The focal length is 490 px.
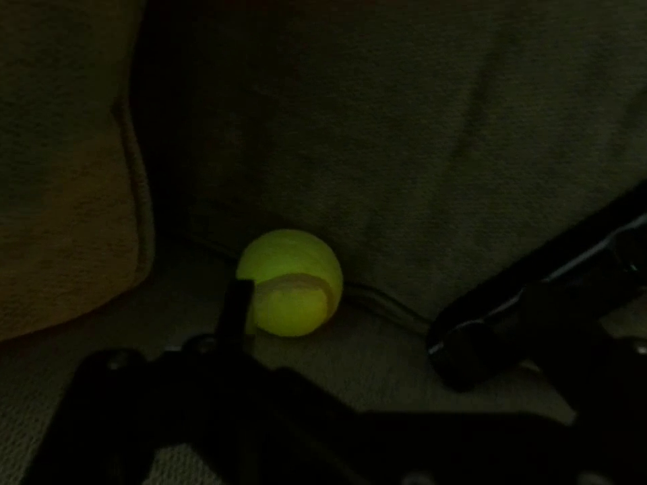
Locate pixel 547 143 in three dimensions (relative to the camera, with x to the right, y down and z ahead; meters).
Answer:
(0.116, -0.052, 0.265)

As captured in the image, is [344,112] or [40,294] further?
[344,112]

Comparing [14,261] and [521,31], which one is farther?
[521,31]

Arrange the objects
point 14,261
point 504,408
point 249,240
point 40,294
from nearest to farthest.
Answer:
point 14,261
point 40,294
point 504,408
point 249,240

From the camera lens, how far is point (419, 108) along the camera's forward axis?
0.884 ft

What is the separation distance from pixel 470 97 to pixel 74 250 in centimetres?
21.4

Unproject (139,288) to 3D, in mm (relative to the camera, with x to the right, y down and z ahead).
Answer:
(-111, 28, 291)

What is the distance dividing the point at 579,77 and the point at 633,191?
63mm

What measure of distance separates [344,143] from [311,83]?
37 millimetres

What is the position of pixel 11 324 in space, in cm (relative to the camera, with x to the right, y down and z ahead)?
(-14.0, 3.7, 21.3)

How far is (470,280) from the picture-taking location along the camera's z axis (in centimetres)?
29.2

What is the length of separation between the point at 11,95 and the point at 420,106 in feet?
0.63

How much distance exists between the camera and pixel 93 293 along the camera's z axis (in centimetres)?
24.9

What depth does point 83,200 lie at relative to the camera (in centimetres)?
21.9

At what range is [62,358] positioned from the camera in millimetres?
231

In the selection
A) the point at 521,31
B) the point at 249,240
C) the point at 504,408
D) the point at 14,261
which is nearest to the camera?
the point at 14,261

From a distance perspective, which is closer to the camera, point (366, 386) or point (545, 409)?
point (366, 386)

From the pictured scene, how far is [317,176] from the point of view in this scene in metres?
0.29

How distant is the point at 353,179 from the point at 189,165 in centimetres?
10.1

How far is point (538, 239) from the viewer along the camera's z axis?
27.8 centimetres

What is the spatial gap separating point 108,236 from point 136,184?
0.103 ft

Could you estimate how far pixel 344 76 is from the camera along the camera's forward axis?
27.0 centimetres

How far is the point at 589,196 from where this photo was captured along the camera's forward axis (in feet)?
0.88
